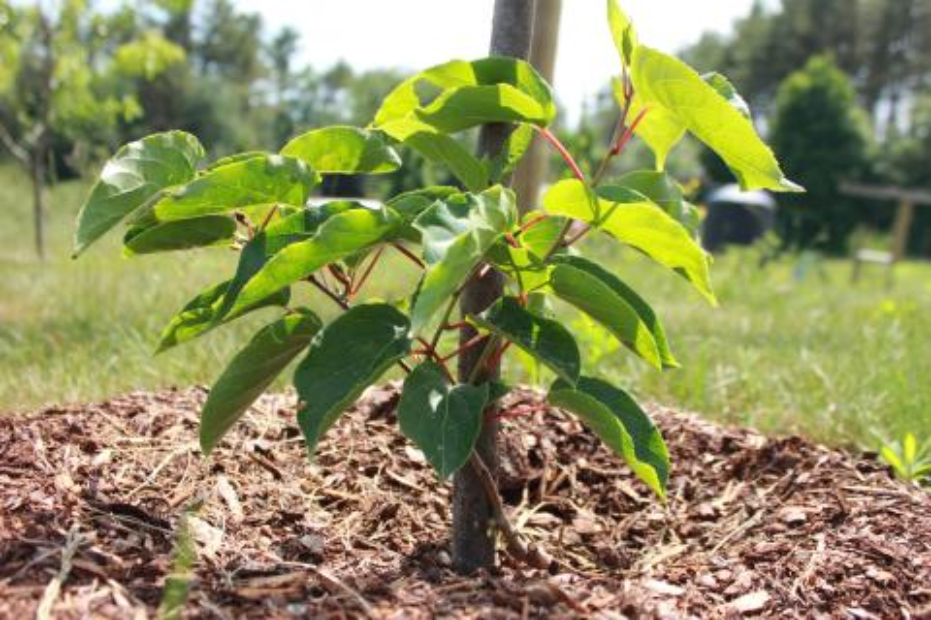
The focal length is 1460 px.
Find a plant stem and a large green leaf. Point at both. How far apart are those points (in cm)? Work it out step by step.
Plant stem: at (503, 520), depth ≈ 101.1 cm
Large green leaf: at (472, 95), depth ≈ 94.8 cm
Gap across the image ≈ 28.5 cm
Depth gap = 101.1 - 94.8 = 6.3 cm
Straight-line distance = √(gap across the image² + depth gap²) = √(28.5² + 6.3²) = 29.2 cm
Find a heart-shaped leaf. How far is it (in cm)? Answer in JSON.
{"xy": [441, 417], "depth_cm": 95.1}
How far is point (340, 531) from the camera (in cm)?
104.8
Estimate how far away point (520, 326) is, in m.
0.958
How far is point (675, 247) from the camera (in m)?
0.939
